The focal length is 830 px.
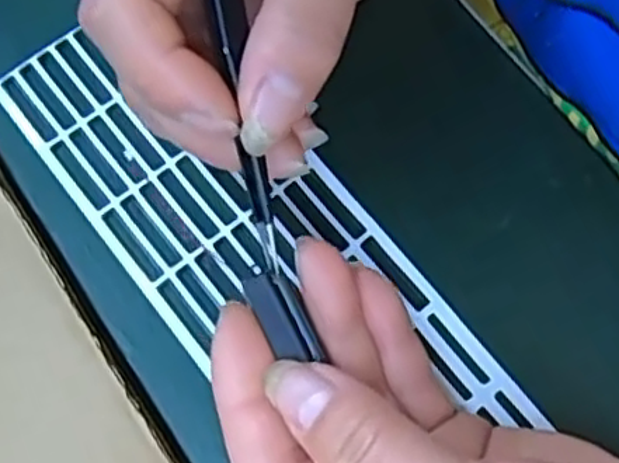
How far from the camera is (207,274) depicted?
25.1 cm

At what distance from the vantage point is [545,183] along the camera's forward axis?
270 millimetres

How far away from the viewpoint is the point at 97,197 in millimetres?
255

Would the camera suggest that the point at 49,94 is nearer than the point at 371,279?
No

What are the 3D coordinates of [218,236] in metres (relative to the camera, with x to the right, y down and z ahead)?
(-0.028, 0.001, 0.255)

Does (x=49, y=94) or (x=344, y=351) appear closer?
(x=344, y=351)

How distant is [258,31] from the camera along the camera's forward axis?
192 millimetres

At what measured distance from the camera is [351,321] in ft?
0.699

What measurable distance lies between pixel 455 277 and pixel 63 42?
0.148 meters

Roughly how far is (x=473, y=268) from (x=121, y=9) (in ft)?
0.464

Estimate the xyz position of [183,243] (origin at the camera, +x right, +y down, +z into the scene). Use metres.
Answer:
(-0.038, 0.003, 0.253)

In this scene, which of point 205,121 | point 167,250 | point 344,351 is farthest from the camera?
point 167,250

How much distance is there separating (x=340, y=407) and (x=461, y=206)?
10.3 cm

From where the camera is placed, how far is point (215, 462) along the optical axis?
0.241 m

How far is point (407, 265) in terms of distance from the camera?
0.842ft

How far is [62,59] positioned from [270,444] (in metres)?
0.144

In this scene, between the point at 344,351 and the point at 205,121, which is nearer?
the point at 205,121

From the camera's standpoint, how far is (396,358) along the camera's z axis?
221mm

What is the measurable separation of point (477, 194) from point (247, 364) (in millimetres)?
107

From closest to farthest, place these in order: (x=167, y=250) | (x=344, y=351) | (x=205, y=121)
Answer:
(x=205, y=121) → (x=344, y=351) → (x=167, y=250)

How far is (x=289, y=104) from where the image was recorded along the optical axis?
0.632ft

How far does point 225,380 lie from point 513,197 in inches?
4.67

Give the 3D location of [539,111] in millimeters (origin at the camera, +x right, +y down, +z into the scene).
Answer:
(76, -40, 276)
